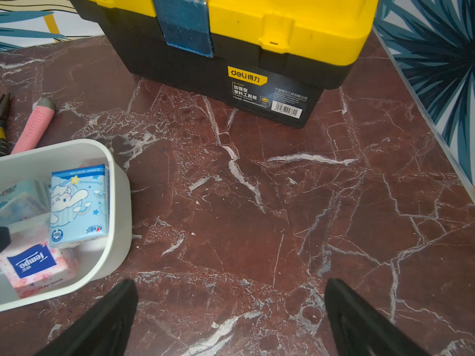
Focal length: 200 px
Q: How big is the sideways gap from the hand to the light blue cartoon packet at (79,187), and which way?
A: Left by 16.2 centimeters.
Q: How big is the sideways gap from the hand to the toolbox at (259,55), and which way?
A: Right by 2.9 centimeters.
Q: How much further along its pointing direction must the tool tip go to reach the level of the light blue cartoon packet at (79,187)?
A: 12.2 centimeters.
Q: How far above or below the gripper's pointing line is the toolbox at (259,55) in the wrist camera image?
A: Up by 9.9 centimeters.
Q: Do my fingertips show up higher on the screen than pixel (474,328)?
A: Yes.
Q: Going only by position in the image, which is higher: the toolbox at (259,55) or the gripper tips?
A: The toolbox at (259,55).
